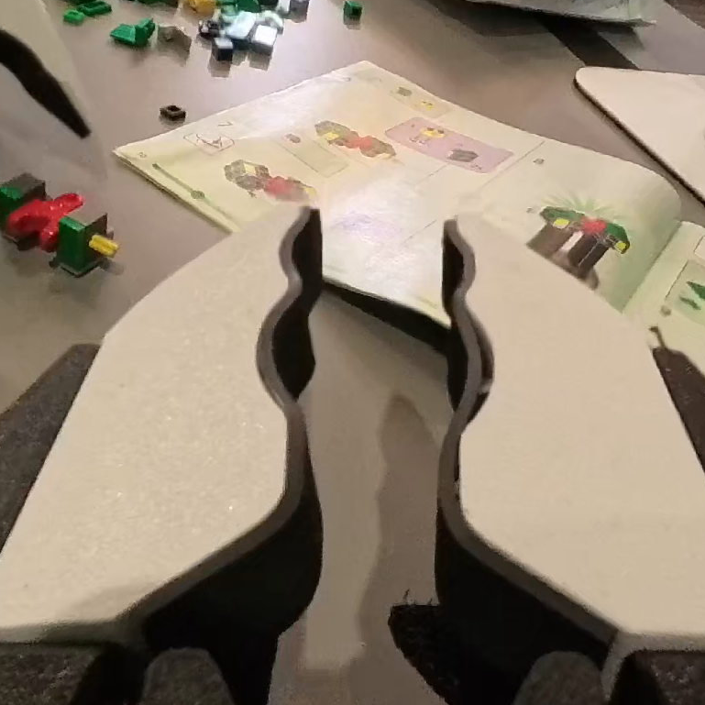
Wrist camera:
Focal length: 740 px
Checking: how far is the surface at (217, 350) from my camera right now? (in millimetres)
94
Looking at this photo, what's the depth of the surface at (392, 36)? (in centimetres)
44
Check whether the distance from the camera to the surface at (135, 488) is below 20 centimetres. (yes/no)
Yes
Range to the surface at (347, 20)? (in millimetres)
440
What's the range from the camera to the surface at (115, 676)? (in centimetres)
7
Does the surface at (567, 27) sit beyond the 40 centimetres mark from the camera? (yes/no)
Yes
